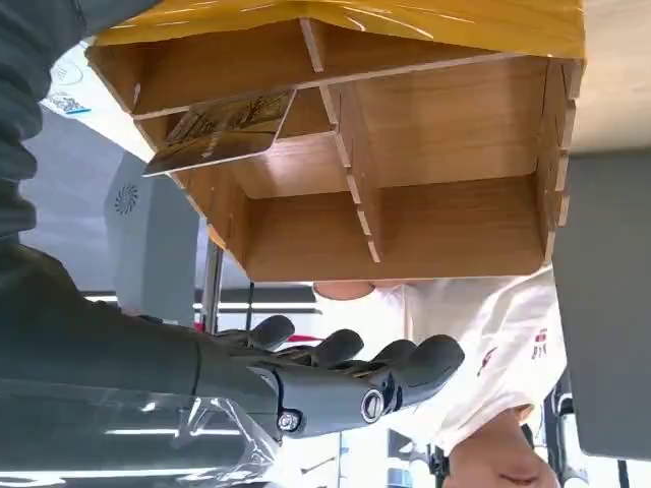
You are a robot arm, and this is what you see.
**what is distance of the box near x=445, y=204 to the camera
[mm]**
Maybe 277 mm.

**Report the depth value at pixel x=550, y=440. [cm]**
It's roughly 173.0 cm from the lens.

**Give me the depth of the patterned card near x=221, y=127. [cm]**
I'd estimate 17.8 cm.

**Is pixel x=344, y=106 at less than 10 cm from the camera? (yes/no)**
no

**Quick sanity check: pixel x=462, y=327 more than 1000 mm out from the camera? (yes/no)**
no

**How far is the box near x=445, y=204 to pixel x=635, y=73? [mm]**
Best guess: 161 mm.

